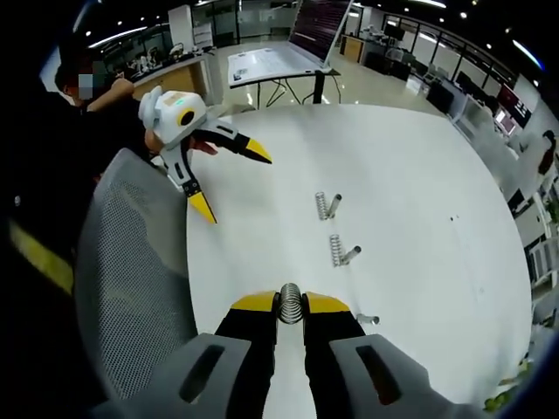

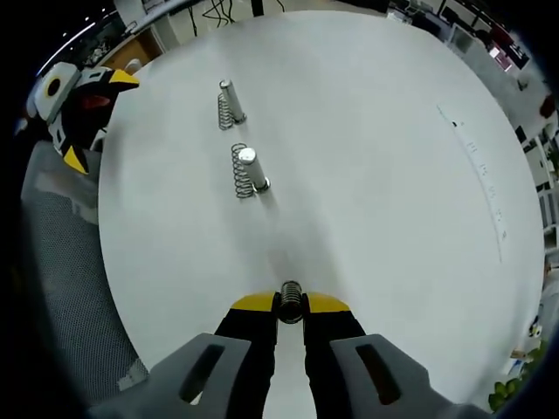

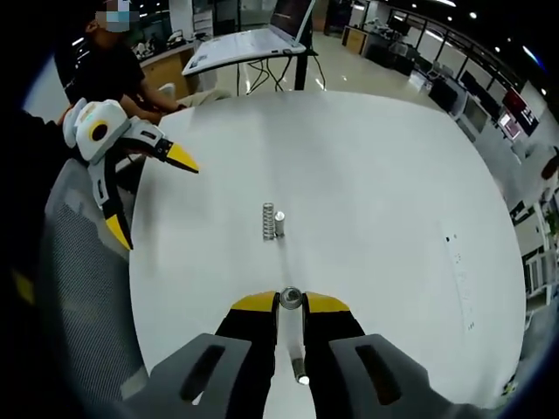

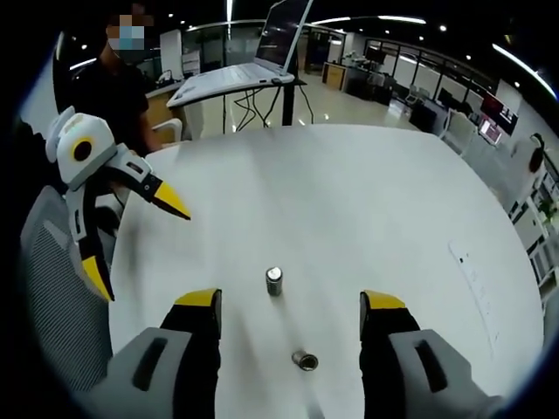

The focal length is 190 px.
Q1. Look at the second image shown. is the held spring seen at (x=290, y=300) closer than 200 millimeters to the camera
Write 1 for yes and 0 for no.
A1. 1

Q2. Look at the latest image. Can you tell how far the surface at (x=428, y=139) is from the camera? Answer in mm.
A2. 580

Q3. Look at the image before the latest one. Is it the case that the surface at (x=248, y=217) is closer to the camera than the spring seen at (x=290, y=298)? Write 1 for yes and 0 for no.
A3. 0

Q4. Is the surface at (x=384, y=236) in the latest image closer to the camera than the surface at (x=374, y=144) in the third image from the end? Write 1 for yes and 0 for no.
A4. 0

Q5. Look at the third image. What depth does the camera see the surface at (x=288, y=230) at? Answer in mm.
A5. 261

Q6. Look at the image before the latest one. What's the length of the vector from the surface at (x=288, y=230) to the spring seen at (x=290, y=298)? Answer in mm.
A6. 141

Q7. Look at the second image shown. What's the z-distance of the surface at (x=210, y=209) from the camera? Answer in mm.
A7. 167

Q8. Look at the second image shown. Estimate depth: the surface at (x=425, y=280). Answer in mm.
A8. 145

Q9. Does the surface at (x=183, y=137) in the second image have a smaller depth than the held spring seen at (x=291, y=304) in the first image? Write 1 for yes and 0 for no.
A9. 0

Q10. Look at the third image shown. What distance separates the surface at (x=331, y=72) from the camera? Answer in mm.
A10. 2299

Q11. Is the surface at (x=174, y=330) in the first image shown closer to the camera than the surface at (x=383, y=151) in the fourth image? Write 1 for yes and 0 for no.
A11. 1

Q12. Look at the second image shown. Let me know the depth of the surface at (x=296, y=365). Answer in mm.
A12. 134

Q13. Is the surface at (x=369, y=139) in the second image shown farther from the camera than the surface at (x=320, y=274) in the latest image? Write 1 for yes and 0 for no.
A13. 0

